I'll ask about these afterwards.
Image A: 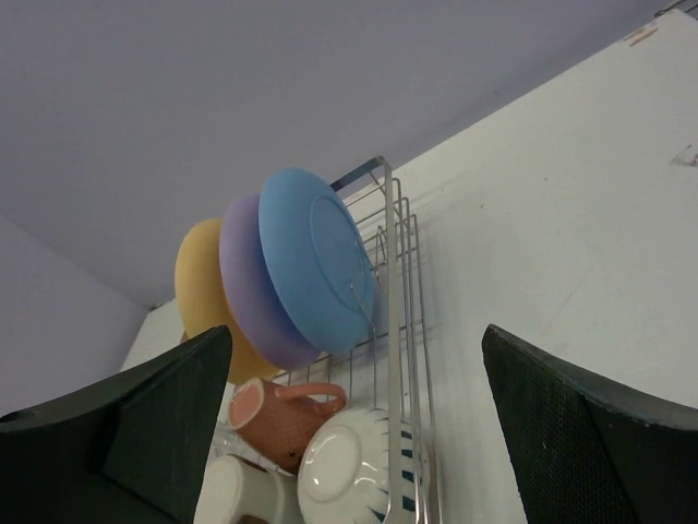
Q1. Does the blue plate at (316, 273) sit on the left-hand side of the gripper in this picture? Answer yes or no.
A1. yes

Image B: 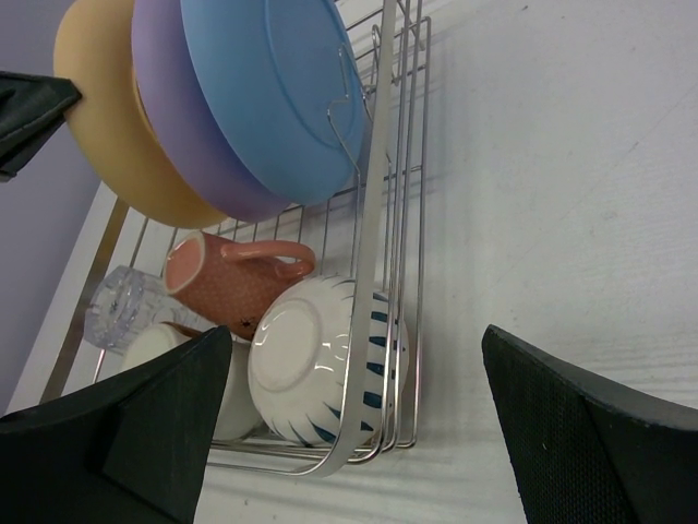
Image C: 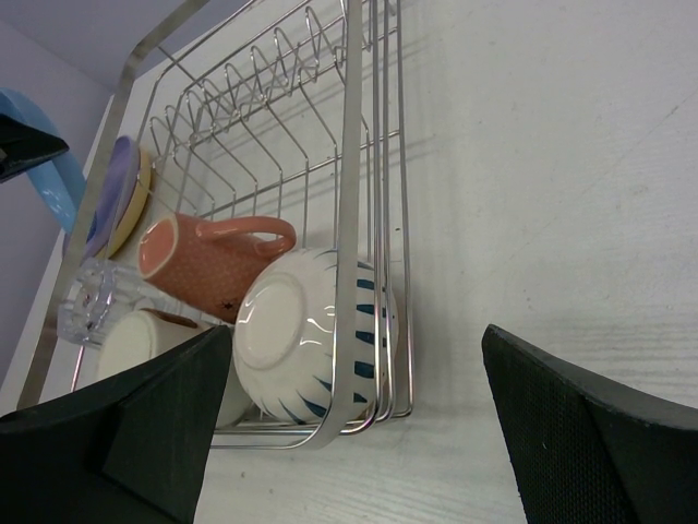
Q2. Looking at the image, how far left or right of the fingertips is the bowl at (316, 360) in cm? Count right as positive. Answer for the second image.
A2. -2.1

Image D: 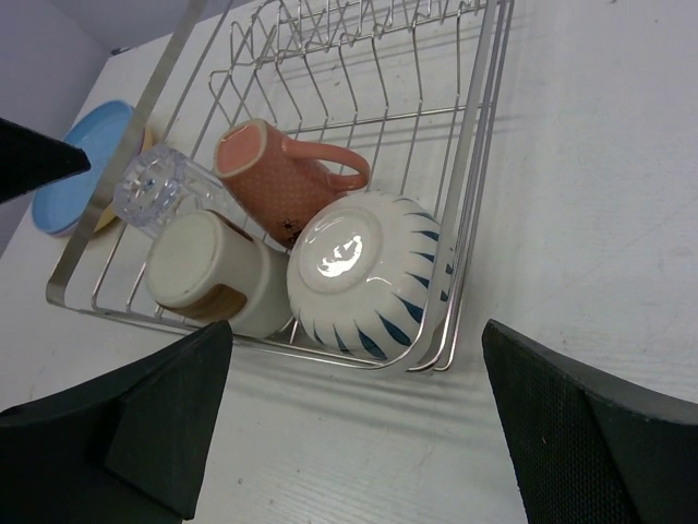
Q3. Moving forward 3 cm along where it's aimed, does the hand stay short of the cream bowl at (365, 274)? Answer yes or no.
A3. yes

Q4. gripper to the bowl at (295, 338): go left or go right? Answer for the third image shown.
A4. left

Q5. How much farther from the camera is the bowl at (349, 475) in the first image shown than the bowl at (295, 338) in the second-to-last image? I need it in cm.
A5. 7.7

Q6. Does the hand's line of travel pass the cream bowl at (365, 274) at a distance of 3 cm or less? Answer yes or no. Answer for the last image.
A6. no

